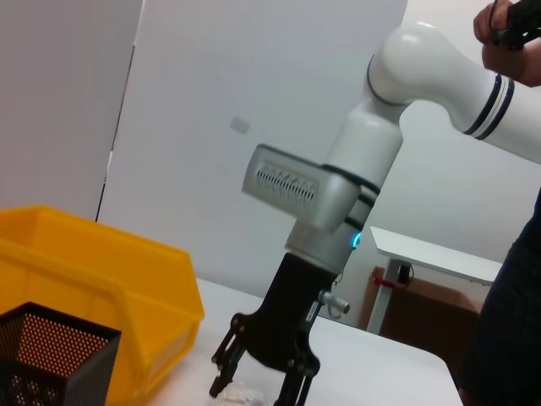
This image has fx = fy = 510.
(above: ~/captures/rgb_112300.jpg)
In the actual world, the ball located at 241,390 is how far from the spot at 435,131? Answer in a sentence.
The ball located at 241,390 and the spot at 435,131 sit about 2.21 meters from each other.
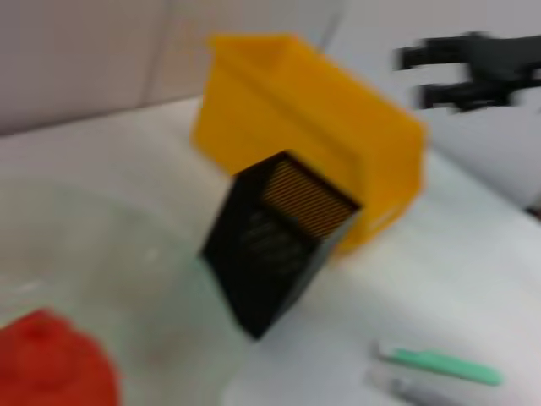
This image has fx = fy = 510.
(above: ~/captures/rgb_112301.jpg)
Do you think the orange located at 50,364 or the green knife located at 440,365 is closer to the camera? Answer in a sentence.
For the orange located at 50,364 versus the green knife located at 440,365, closer to the camera is the orange.
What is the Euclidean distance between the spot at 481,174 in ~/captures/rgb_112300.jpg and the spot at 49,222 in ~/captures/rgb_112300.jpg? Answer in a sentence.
The real-world distance between the spot at 481,174 in ~/captures/rgb_112300.jpg and the spot at 49,222 in ~/captures/rgb_112300.jpg is approximately 2.28 meters.
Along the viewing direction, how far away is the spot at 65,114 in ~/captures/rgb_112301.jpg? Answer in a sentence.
The spot at 65,114 in ~/captures/rgb_112301.jpg appears at a camera distance of 0.47 meters.
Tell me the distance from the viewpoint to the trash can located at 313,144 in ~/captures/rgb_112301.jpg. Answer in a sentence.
Relative to the camera, the trash can located at 313,144 in ~/captures/rgb_112301.jpg sits at a depth of 0.43 meters.
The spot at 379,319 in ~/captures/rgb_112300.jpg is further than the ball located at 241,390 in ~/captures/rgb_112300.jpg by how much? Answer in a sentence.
The distance from the camera to the spot at 379,319 in ~/captures/rgb_112300.jpg exceeds that to the ball located at 241,390 in ~/captures/rgb_112300.jpg by 1.65 meters.
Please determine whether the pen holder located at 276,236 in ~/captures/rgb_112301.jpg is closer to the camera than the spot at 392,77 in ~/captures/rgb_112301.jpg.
yes
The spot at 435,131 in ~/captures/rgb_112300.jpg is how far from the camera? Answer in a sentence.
The camera sees the spot at 435,131 in ~/captures/rgb_112300.jpg at a depth of 2.44 meters.
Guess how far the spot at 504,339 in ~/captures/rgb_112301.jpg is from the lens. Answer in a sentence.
The range from the camera to the spot at 504,339 in ~/captures/rgb_112301.jpg is 0.50 meters.
